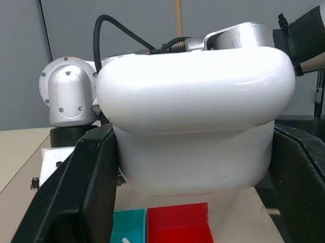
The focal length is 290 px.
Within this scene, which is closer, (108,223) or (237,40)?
(108,223)

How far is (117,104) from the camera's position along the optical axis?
7.3 centimetres

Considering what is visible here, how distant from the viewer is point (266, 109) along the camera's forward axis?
0.235ft

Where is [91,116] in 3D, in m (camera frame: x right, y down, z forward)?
(-0.073, -0.005, 0.295)

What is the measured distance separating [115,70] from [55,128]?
240 millimetres

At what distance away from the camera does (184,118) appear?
0.074 metres

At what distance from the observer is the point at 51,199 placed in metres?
0.064

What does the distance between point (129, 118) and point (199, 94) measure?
19mm

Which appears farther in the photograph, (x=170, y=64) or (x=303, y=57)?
(x=303, y=57)

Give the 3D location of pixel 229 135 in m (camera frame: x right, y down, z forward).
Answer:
(0.020, 0.004, 0.085)

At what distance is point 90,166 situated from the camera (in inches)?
2.85

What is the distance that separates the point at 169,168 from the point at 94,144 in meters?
0.025

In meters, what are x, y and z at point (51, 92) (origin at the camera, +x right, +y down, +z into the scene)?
(-0.110, -0.029, 0.286)

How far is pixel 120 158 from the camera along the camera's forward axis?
3.66 inches

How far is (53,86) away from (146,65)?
0.236 metres

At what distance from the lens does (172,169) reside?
9.1cm

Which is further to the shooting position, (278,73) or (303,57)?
(303,57)

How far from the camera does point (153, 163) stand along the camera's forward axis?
9.0 centimetres

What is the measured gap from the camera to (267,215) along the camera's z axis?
34.5cm

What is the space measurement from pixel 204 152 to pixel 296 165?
0.085 feet

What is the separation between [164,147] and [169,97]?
2.1 centimetres
